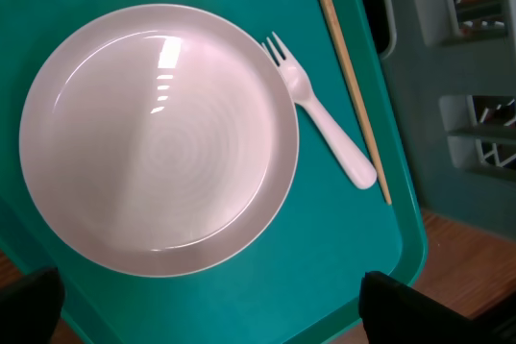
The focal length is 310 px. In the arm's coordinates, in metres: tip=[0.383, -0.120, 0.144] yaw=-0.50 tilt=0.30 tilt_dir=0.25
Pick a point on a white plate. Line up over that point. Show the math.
White plate: pixel (159, 133)
Spot straight below the gripper: (167, 169)
Offset right in the picture ≈ -0.005 m
Offset up in the picture ≈ 0.027 m
Picture right, in the arm's axes = (cos(yaw), sin(yaw)) = (cos(-0.50), sin(-0.50)) = (0.878, -0.479)
Picture up, in the arm's axes = (-sin(yaw), cos(yaw)) = (0.479, 0.878)
Move = offset right × picture right + offset up × picture up = -0.005 × (0.878, -0.479) + 0.027 × (0.479, 0.878) = (0.009, 0.026) m
Target = tip + move = (0.383, -0.120) + (0.009, 0.026) = (0.392, -0.094) m
Distance to move = √(0.009² + 0.026²) = 0.028 m
Lined up already (within 0.02 m)? 0.028 ≥ 0.02, so no
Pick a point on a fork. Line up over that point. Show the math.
Fork: pixel (357, 166)
Spot straight below the gripper: (167, 169)
Offset right in the picture ≈ 0.159 m
Offset up in the picture ≈ -0.005 m
Picture right, in the arm's axes = (cos(yaw), sin(yaw)) = (cos(-0.50), sin(-0.50)) = (0.878, -0.479)
Picture up, in the arm's axes = (-sin(yaw), cos(yaw)) = (0.479, 0.878)
Move = offset right × picture right + offset up × picture up = 0.159 × (0.878, -0.479) + (-0.005) × (0.479, 0.878) = (0.137, -0.081) m
Target = tip + move = (0.383, -0.120) + (0.137, -0.081) = (0.520, -0.201) m
Distance to move = √(0.137² + (-0.081)²) = 0.159 m
Lined up already (within 0.02 m)? 0.159 ≥ 0.02, so no
